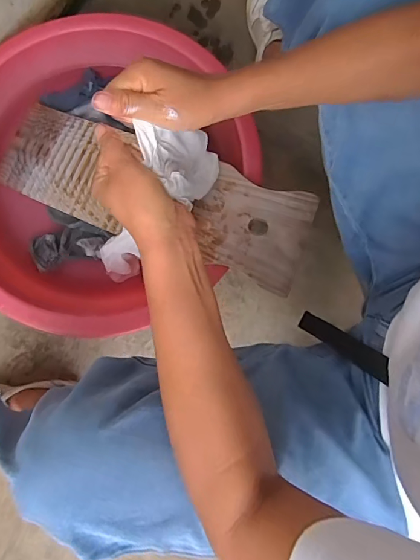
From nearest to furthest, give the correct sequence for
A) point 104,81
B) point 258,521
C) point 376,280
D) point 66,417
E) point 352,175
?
point 258,521, point 66,417, point 352,175, point 376,280, point 104,81

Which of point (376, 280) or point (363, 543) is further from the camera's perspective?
point (376, 280)

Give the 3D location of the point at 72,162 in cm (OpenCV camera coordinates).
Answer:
(-25.5, -22.2, 67.8)

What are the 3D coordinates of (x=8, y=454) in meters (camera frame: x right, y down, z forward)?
(-0.182, 0.148, 0.376)

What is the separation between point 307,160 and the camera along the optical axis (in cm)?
78.6

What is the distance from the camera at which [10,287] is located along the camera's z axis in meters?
0.613

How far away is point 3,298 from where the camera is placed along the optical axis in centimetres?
59.7

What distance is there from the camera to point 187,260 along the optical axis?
1.042ft

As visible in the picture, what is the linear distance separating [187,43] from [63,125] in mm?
281

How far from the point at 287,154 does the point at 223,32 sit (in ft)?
1.040

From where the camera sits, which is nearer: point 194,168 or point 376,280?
point 376,280

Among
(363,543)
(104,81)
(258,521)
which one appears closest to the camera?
(363,543)

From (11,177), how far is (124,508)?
0.600 m

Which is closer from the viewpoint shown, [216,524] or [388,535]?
[388,535]

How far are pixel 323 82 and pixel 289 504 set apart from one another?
1.028 ft

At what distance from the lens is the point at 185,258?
31.7cm

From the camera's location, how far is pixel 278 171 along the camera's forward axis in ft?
2.943

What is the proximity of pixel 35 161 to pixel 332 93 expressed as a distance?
1.869 ft

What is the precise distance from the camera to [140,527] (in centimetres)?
34.0

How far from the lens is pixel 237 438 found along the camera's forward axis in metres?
0.313

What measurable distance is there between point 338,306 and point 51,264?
0.524 metres

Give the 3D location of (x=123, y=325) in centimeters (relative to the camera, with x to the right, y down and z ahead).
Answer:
(-13.8, 6.1, 63.2)

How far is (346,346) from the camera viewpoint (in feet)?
1.606
